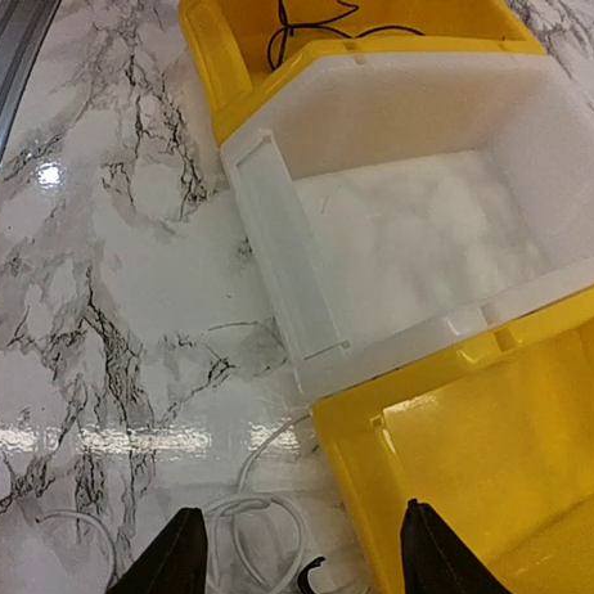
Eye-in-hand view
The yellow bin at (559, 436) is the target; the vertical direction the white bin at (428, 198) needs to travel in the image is down.
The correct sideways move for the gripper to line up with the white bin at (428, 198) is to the right.
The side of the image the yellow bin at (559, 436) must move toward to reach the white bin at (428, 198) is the left.
